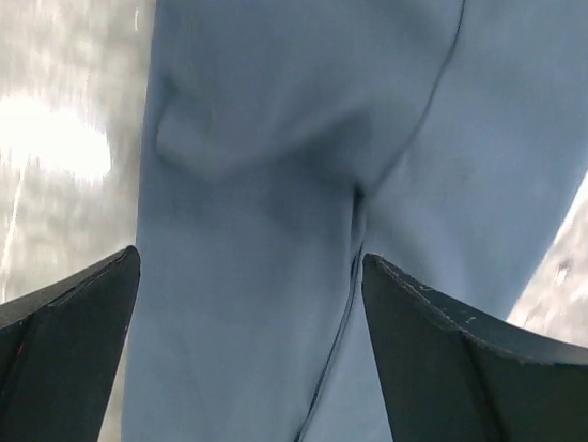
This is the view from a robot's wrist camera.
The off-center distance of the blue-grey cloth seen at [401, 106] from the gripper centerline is 69 mm to the right.
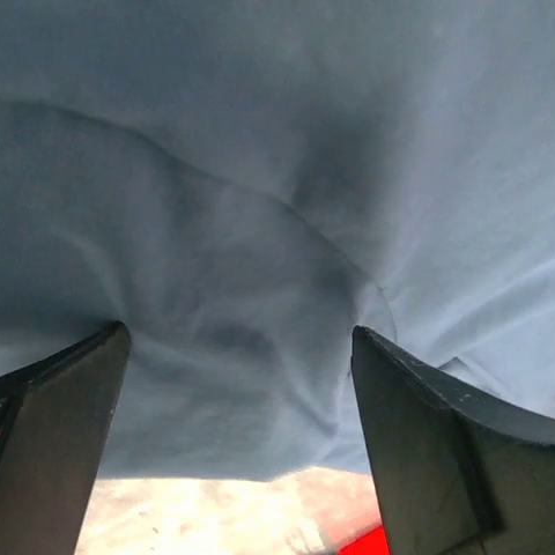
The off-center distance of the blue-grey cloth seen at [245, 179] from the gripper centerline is 4 mm to the right.
